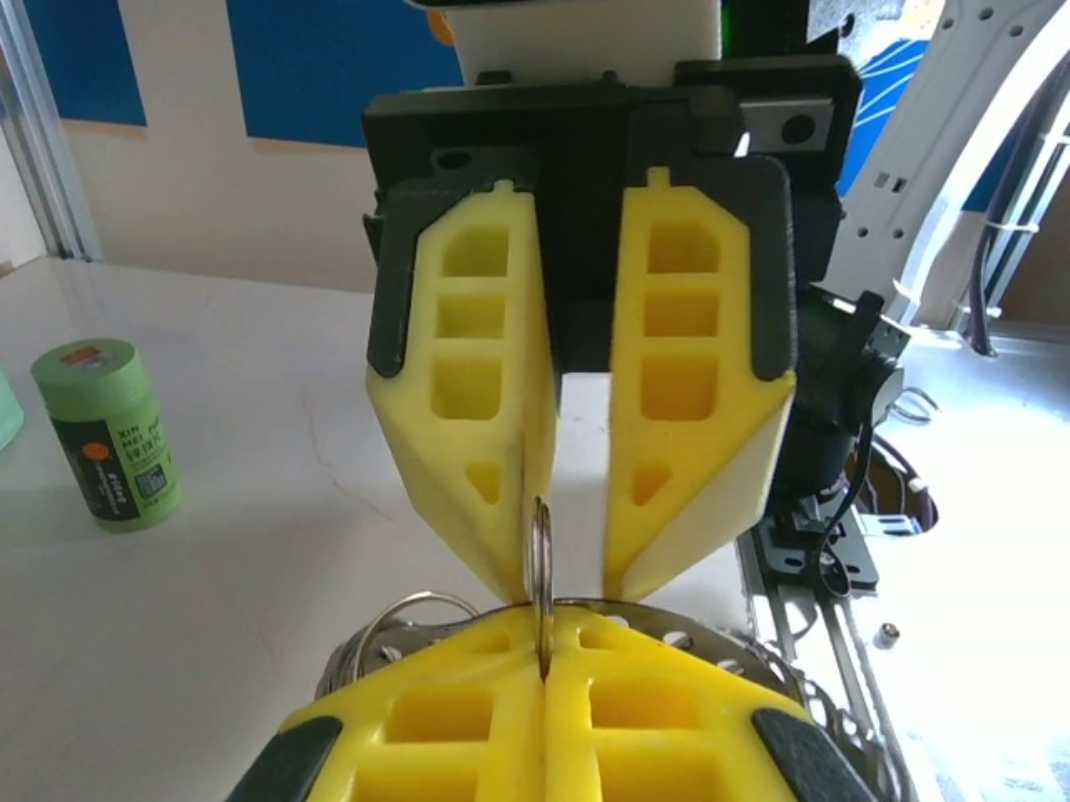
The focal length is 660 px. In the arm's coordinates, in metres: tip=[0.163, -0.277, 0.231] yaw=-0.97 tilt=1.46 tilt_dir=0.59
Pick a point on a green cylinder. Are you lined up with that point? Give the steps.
Green cylinder: at (109, 435)
Going straight down, the gripper lands at: (546, 644)
Error right in the picture ≈ -0.230 m
Error up in the picture ≈ 0.228 m
Picture right, in the arm's axes = (cos(yaw), sin(yaw)) = (cos(-0.97), sin(-0.97)) = (0.565, -0.825)
Picture up, in the arm's axes = (-sin(yaw), cos(yaw)) = (0.825, 0.565)
Move = error right × picture right + error up × picture up = -0.230 × (0.565, -0.825) + 0.228 × (0.825, 0.565) = (0.058, 0.319) m
Target = tip + move = (0.163, -0.277) + (0.058, 0.319) = (0.221, 0.042) m
Length of the move = √(0.058² + 0.319²) = 0.324 m
Lined up (within 0.02 m)? 0.324 ≥ 0.02, so no
